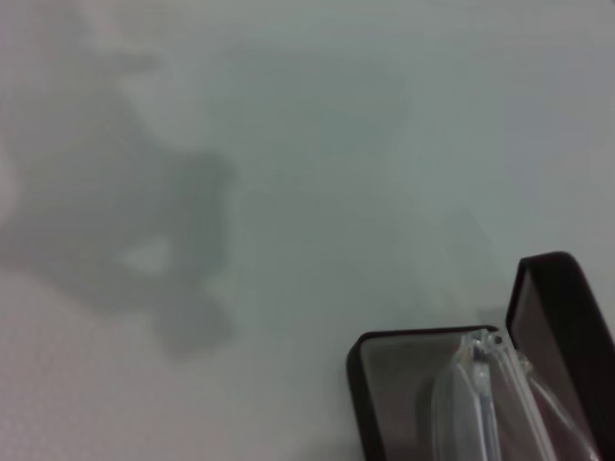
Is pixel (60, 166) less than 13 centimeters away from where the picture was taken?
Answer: No
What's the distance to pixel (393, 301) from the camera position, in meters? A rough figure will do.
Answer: I'd say 0.30 meters.
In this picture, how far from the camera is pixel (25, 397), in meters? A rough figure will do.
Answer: Somewhere near 0.24 meters.
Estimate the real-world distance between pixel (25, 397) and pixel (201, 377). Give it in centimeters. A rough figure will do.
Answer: approx 6 centimeters
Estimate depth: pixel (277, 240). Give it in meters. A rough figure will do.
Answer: The camera is 0.30 meters from pixel (277, 240).
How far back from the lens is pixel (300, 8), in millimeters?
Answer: 400 millimeters.
